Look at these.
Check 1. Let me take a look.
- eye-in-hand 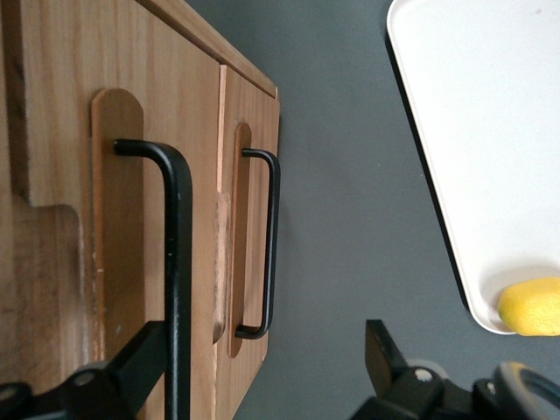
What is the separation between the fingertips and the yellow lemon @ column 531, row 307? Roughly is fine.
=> 304mm
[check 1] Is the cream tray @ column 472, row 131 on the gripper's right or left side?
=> right
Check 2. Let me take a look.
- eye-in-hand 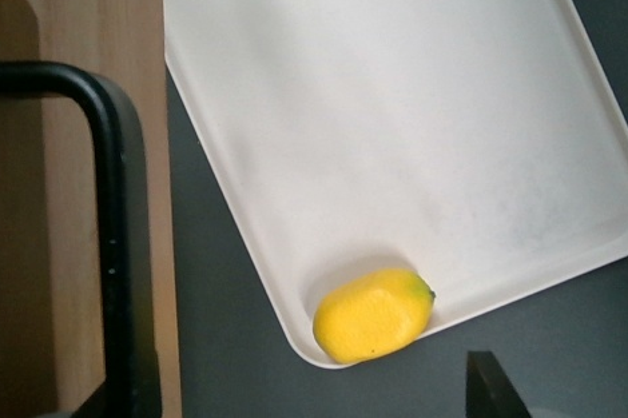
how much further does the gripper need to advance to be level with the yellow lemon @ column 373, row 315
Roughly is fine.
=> 166mm
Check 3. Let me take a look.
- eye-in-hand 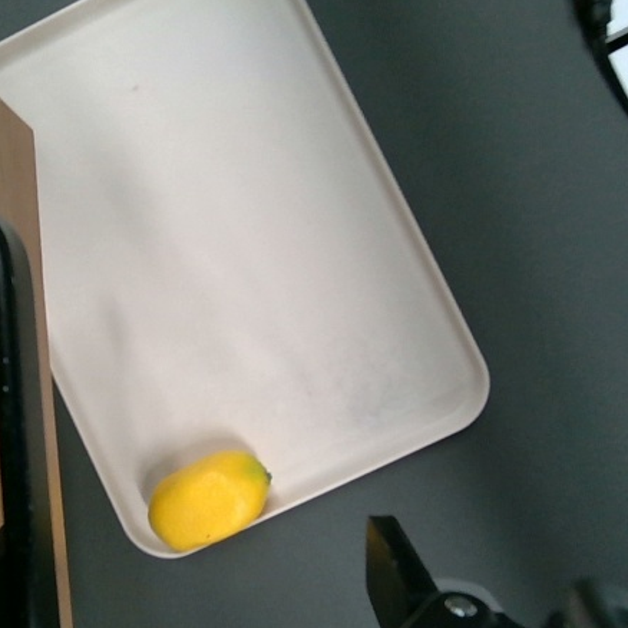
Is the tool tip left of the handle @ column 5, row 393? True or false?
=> false
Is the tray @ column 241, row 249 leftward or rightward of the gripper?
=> right
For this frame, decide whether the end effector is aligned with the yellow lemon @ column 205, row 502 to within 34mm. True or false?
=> false
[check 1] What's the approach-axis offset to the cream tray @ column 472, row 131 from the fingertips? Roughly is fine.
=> 215mm
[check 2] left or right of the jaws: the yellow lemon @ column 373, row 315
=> right
